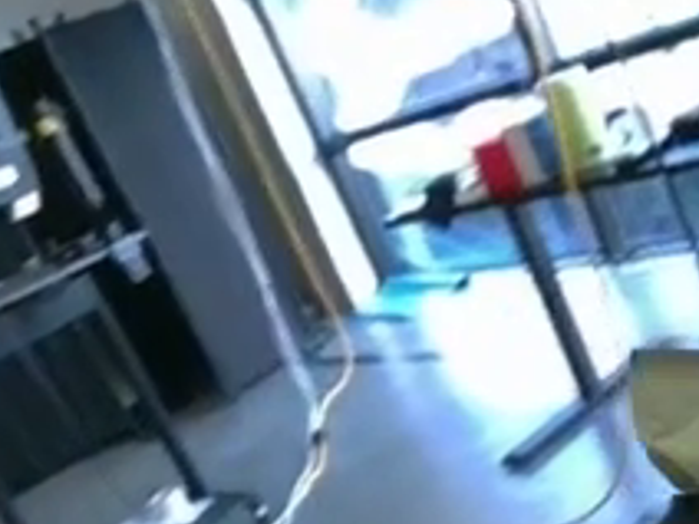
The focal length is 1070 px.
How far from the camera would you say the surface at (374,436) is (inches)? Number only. 149.4
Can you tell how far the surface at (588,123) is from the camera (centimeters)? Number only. 238.0
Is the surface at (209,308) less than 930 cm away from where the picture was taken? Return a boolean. True
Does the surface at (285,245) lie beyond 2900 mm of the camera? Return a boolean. True
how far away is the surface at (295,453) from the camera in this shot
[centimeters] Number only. 392.4
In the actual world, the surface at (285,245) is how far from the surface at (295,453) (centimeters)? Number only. 157.3
